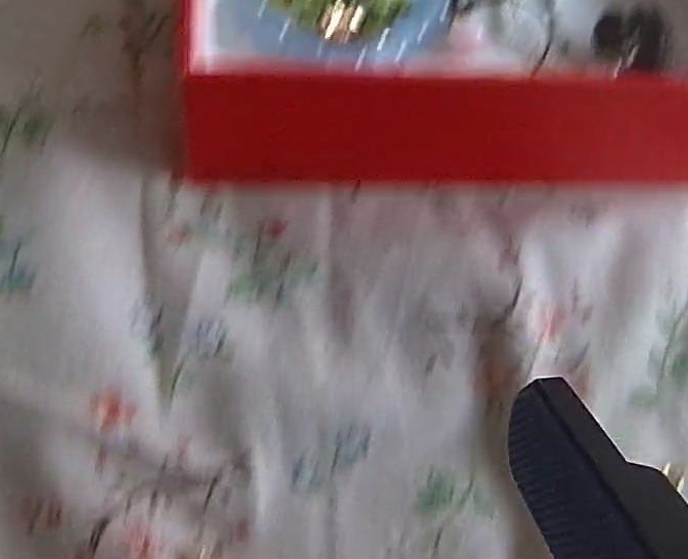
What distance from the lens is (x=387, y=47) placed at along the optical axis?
200 millimetres

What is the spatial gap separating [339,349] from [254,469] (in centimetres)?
4.0

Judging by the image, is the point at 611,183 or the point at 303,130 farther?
the point at 611,183

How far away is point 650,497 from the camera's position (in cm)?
8.4

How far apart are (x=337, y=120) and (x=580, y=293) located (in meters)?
0.092

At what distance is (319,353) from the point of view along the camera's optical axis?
0.205 m

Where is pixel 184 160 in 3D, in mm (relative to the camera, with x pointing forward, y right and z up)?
(220, -48, 35)

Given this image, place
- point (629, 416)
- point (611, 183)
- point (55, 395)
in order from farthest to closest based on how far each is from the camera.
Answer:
point (611, 183), point (629, 416), point (55, 395)

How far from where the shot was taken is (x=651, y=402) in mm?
215

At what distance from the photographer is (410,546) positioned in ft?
0.626

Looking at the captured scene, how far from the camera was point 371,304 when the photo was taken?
21.2 cm

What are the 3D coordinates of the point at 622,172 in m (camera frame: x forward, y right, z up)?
(0.231, 0.091, 0.032)

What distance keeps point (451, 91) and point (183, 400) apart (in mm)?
105

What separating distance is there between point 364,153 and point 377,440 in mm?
79

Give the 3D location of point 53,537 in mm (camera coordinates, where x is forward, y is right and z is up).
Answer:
(173, -71, -68)

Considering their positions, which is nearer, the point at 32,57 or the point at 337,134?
the point at 337,134

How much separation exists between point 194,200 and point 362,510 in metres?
0.101

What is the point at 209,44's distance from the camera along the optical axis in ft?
0.629

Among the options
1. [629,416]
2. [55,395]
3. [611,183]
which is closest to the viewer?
[55,395]

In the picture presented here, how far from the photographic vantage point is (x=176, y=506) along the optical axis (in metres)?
0.182

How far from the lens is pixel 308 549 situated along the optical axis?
7.32 inches

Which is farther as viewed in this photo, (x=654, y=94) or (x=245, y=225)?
(x=245, y=225)

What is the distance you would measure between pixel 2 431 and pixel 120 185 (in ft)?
0.259
